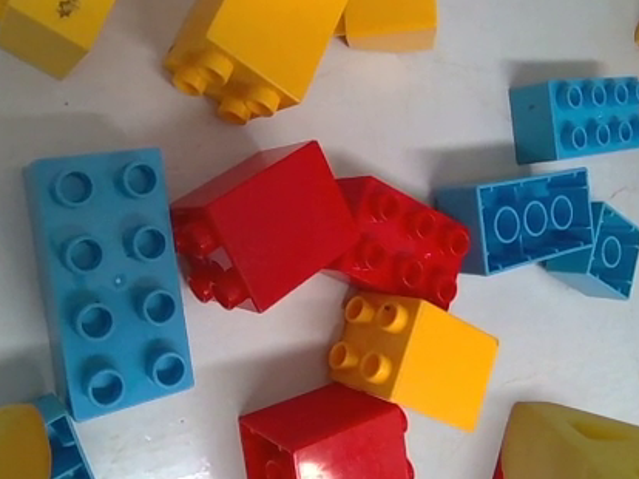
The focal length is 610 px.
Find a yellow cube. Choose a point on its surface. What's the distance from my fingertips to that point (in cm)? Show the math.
Where the fingertips would meet: pixel (274, 435), depth: about 9.4 cm
Yellow cube: pixel (417, 360), depth: about 18.0 cm
Forward = object depth - fingertip depth = 18.0 - 9.4 = 8.6 cm
Right of the fingertips: about 4.4 cm
Down from the fingertips: about 1.0 cm
Total distance = sqrt(forward^2 + right^2 + down^2) = sqrt(8.6^2 + 4.4^2 + 1.0^2) = 9.7 cm
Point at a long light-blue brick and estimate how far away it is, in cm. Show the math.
Position in the image: (110, 280)
Opposite edges: (91, 154), (129, 406)
Span in pixels = sqrt((129 - 91)^2 + (406 - 154)^2) = 255 px
Real span: about 6.2 cm
Depth = focal length * real span / span in pixels = 610 * 6.2 / 255 = 14.8 cm
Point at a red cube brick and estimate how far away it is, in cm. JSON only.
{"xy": [329, 465], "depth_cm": 16.4}
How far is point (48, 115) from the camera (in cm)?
16.1
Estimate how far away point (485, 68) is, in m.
0.244
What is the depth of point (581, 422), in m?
0.081
